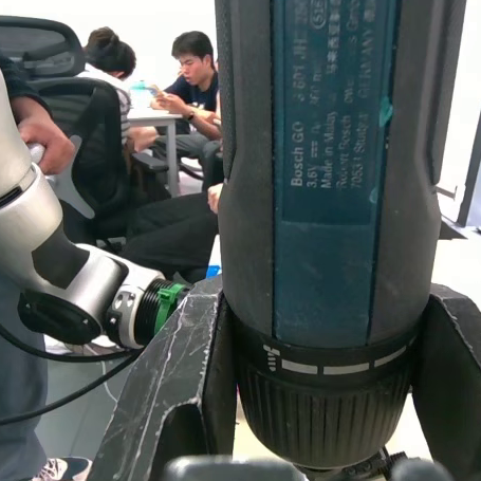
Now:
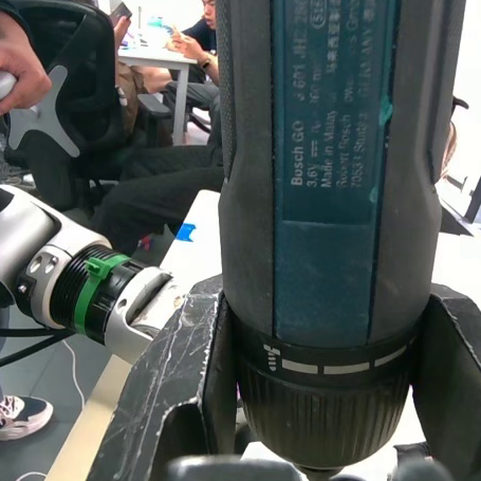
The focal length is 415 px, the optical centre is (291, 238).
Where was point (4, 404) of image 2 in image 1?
[49, 467]
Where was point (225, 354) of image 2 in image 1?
on the gripper
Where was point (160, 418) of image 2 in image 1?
on the gripper
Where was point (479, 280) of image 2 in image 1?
[477, 275]
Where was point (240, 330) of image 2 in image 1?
on the gripper
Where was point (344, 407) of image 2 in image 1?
on the gripper
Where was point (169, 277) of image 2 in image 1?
hidden
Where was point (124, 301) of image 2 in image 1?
hidden
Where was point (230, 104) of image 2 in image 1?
on the gripper
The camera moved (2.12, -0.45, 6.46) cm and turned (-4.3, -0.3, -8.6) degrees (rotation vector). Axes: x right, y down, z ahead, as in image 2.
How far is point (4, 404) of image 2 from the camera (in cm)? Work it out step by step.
In image 1: (49, 467)
Lens distortion: too large to triangulate
Depth by eye ≈ 93.2 cm
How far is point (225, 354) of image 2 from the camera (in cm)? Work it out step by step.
In image 1: it moves with the camera, so can't triangulate
Depth by eye ≈ 7.2 cm
